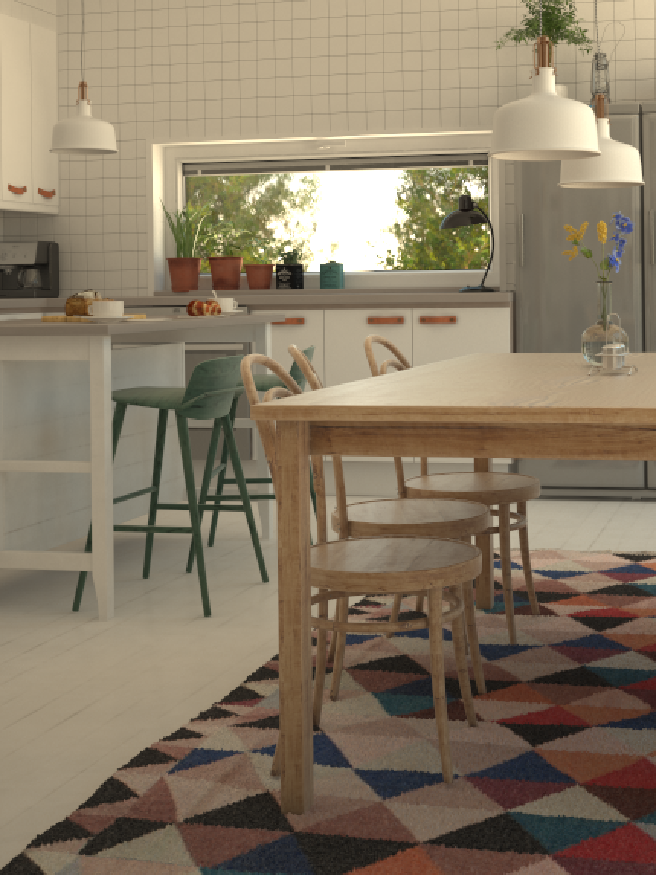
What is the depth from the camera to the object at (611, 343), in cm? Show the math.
Opposite edges: (611, 312), (610, 374)
True size across the view: about 14.2 cm
Apparent size = sqrt((611 - 610)^2 + (374 - 312)^2) = 62 px
Focal length: about 1350 px
Depth = focal length * true size / apparent size = 1350 * 14.2 / 62 = 309.2 cm
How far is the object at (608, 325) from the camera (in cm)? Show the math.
Opposite edges: (616, 212), (615, 371)
True size across the view: about 39.8 cm
Apparent size = sqrt((616 - 615)^2 + (371 - 212)^2) = 159 px
Depth = focal length * true size / apparent size = 1350 * 39.8 / 159 = 337.9 cm
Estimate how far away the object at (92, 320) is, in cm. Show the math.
Opposite edges: (40, 318), (146, 318)
True size across the view: about 35.2 cm
Apparent size = 146 - 40 = 106 px
Depth = focal length * true size / apparent size = 1350 * 35.2 / 106 = 448.3 cm
